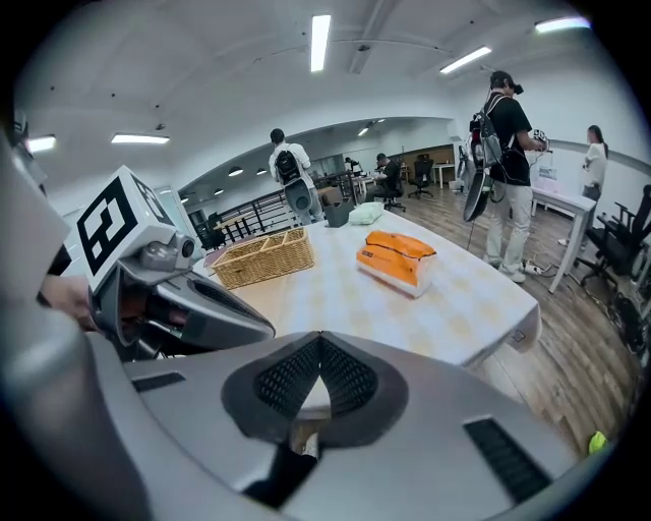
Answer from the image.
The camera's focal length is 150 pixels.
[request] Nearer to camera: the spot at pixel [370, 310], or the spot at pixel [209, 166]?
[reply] spot at pixel [370, 310]
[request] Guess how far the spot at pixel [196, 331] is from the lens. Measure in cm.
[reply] 8.1
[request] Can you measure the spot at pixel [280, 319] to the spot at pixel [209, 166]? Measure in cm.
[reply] 458.5
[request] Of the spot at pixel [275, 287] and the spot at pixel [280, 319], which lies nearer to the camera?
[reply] spot at pixel [280, 319]
